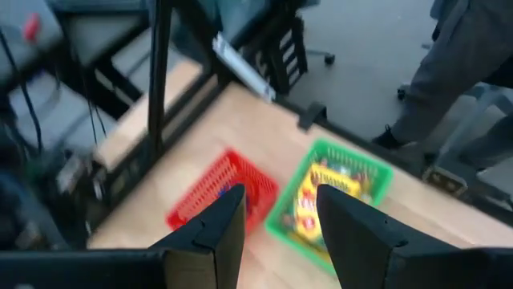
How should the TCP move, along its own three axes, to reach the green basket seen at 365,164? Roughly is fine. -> 13 cm to the right, 9 cm down and 22 cm forward.
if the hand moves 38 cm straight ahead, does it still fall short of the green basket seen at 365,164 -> Nope.
